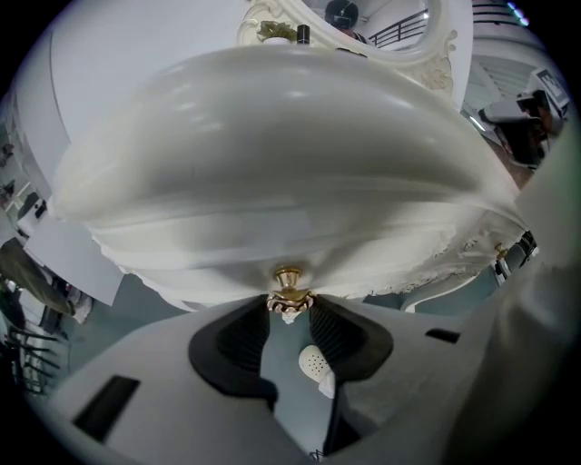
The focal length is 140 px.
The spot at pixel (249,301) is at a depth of 82 millimetres.
